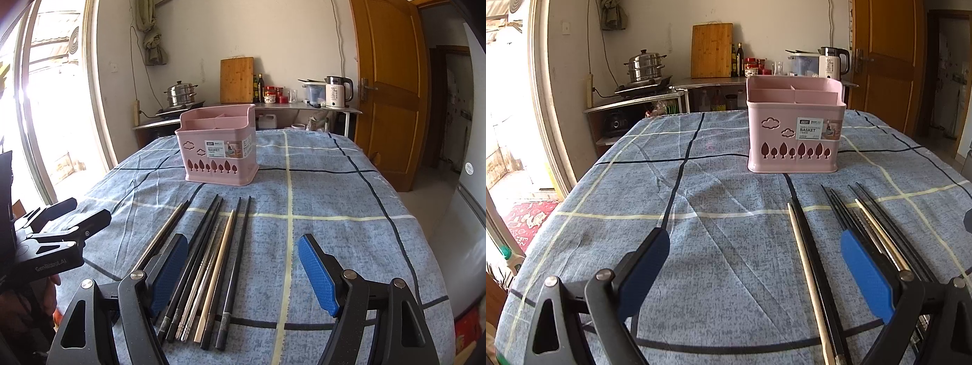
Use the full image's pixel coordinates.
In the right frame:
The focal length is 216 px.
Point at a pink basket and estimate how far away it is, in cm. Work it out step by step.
Pixel: (794, 130)
Edges: (748, 124), (842, 124)
Apparent span = 842 - 748 = 94 px
True span ≈ 13.8 cm
Depth = focal length × true span / apparent span = 216 × 13.8 / 94 = 31.7 cm
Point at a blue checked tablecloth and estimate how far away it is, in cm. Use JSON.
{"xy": [722, 243], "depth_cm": 20.9}
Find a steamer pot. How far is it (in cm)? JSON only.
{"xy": [645, 65], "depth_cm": 116.3}
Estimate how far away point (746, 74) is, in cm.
143.6
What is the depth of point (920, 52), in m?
1.220
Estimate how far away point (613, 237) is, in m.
0.207
